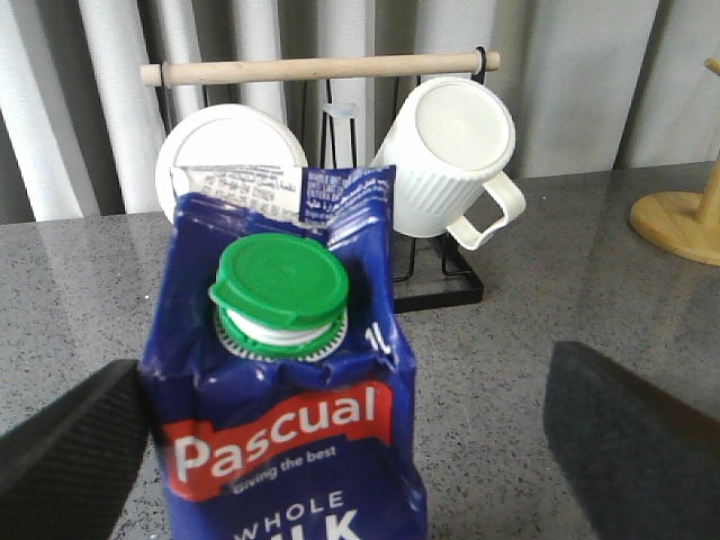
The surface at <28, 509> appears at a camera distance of 6.6 centimeters.
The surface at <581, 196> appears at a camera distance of 59.6 centimeters.
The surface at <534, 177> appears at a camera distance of 65.4 centimeters.
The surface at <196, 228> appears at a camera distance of 13.7 centimeters.
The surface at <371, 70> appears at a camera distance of 37.7 centimeters.
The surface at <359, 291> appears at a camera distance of 13.6 centimeters.
